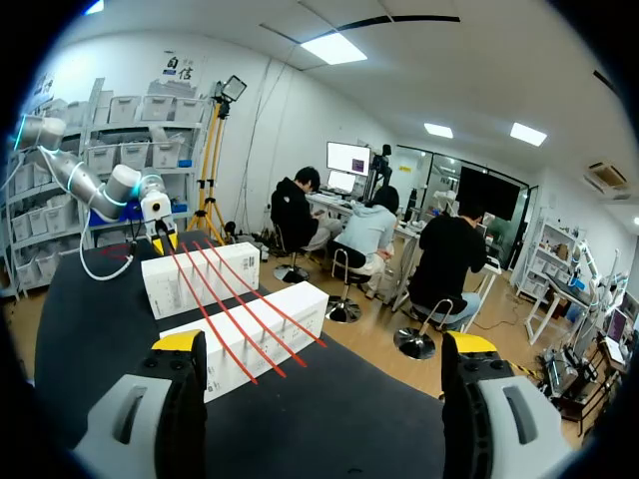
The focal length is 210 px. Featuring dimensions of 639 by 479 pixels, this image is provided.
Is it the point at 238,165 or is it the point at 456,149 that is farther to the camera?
the point at 456,149

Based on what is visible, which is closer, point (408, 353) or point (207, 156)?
point (408, 353)

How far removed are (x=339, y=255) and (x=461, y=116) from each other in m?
3.288

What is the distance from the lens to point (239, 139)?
226.1 cm

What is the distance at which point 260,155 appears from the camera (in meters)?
2.586

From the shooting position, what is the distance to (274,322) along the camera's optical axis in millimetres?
276

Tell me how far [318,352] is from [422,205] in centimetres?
578.3

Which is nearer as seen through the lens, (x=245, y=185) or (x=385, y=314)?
(x=385, y=314)

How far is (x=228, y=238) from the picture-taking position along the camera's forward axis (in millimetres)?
2138

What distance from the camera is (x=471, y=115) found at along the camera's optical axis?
2258 millimetres

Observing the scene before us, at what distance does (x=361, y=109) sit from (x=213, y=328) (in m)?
4.772

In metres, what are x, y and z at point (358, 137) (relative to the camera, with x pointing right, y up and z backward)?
(0.731, 2.284, -4.063)

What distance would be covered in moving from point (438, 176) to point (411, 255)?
4352 millimetres

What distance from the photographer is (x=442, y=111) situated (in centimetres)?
262.8

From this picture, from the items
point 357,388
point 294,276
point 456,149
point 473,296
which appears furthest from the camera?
point 456,149

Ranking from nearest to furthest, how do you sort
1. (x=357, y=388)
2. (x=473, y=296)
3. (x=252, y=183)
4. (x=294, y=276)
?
(x=357, y=388)
(x=473, y=296)
(x=294, y=276)
(x=252, y=183)

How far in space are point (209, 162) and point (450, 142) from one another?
5117 millimetres

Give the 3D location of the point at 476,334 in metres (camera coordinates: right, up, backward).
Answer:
(1.553, -0.930, -1.588)

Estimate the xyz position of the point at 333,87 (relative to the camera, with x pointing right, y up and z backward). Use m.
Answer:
(0.163, 2.778, -2.982)

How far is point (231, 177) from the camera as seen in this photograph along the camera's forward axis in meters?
2.387

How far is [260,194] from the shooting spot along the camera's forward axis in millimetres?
2832

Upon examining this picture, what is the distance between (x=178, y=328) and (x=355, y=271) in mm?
1272

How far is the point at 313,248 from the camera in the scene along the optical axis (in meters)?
1.962
